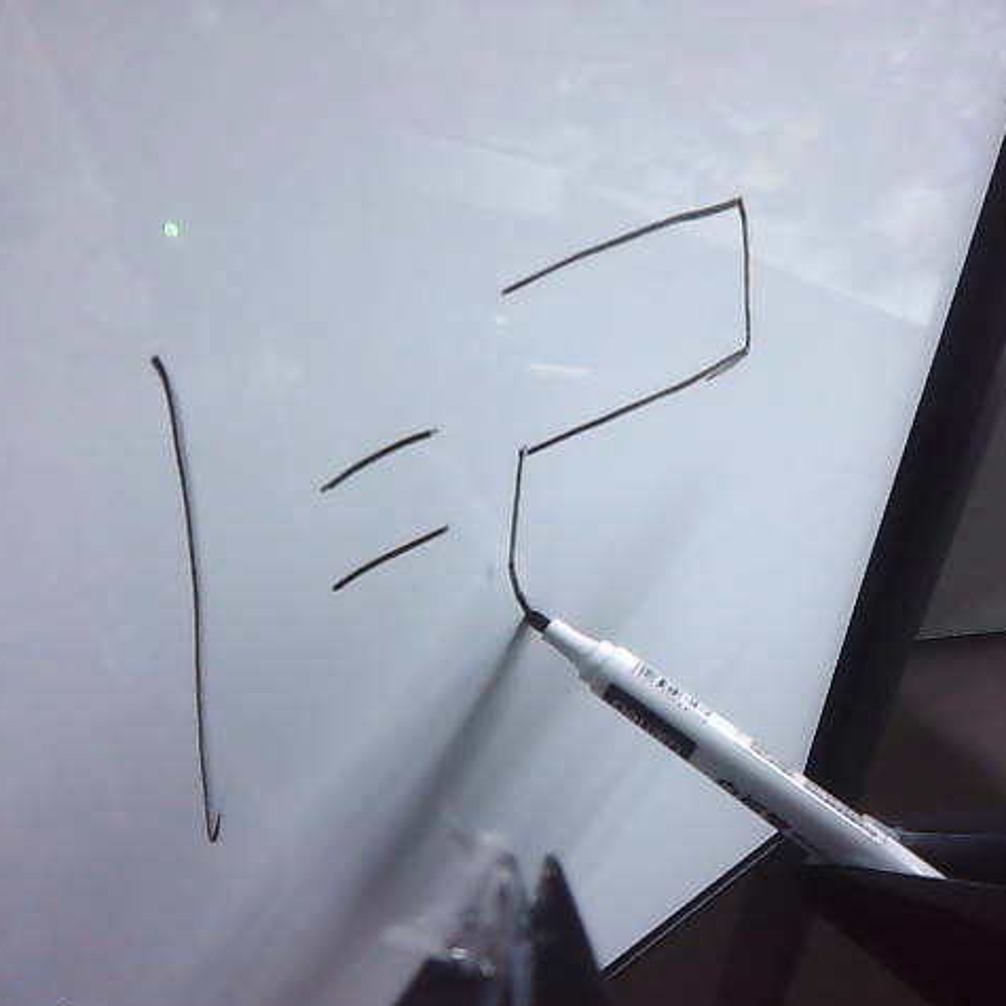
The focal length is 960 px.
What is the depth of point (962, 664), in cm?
160.3
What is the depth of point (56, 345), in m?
0.154
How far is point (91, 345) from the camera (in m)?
0.158
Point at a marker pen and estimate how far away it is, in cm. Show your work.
Pixel: (778, 793)
Endpoints: (526, 620), (894, 871)
Apparent size = sqrt((894 - 526)^2 + (871 - 620)^2) = 445 px
Actual size: about 11.6 cm
Distance = focal length * actual size / apparent size = 960 * 11.6 / 445 = 25.0 cm
